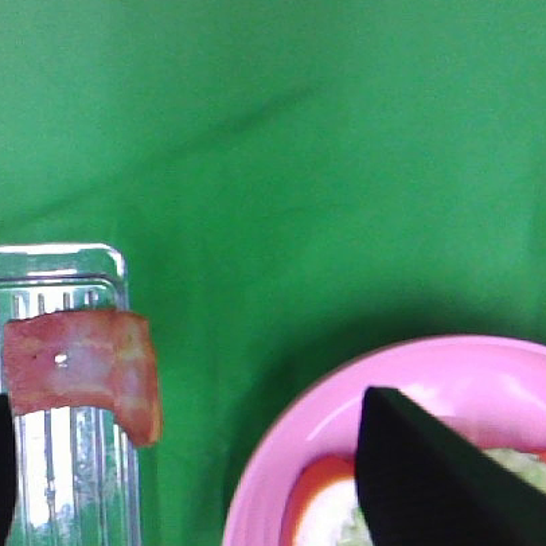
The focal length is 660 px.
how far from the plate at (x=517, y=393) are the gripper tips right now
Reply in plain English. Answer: That's about 22.7 cm.
